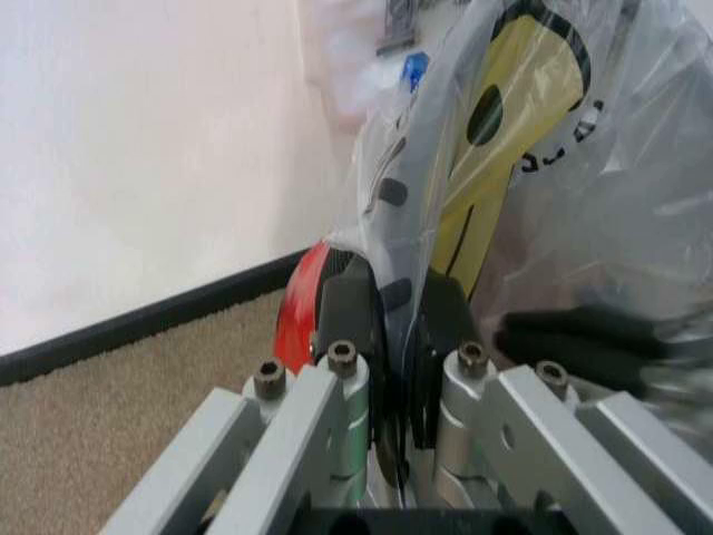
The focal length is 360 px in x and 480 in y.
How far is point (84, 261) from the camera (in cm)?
41.3
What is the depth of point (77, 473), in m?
0.45
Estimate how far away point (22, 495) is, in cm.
44.6
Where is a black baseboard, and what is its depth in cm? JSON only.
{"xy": [23, 365], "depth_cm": 49.3}
